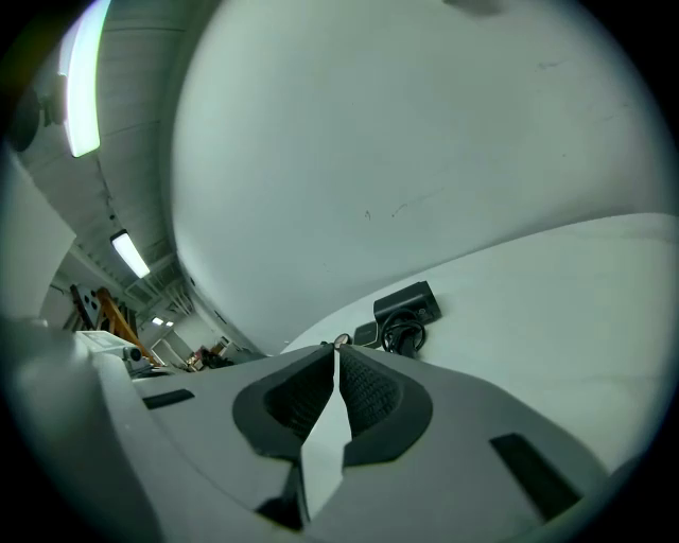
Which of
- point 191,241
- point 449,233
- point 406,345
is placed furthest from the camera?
point 191,241

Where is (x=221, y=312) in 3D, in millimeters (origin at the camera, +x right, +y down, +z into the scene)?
(-1650, 609, 1898)

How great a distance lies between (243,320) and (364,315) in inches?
61.66

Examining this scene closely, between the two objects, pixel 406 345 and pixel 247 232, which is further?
pixel 247 232

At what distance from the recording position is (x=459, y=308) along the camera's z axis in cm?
25.6

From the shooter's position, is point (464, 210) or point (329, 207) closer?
point (464, 210)

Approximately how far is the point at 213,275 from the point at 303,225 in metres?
1.270

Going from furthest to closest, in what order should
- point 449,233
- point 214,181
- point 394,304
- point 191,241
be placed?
point 191,241, point 214,181, point 449,233, point 394,304

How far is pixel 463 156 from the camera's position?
0.243 meters

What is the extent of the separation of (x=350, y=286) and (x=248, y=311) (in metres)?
1.082

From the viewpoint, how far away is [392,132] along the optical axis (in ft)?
0.910

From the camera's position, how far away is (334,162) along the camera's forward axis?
1.213 feet

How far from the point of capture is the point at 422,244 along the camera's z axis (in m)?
0.394

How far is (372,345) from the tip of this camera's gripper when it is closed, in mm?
250

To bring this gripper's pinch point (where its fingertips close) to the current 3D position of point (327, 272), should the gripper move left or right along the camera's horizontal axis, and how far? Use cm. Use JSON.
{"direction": "left", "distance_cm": 3.9}

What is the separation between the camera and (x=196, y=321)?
12.413ft

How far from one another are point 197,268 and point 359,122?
6.780 feet

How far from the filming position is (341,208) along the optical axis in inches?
17.23

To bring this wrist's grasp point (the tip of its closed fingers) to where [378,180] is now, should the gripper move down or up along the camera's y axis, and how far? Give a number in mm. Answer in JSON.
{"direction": "up", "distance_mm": 266}

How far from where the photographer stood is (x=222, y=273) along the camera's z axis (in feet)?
3.616

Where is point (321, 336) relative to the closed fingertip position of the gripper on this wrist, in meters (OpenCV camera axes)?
(-0.050, 0.165, 0.383)

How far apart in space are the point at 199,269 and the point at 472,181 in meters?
2.192

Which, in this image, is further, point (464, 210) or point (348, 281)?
point (348, 281)

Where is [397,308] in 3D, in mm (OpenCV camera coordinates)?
(108, 74, 287)

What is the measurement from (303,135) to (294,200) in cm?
20.0

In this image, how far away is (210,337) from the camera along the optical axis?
381.2cm

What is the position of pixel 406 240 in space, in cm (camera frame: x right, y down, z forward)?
(18.0, -7.7, 40.8)
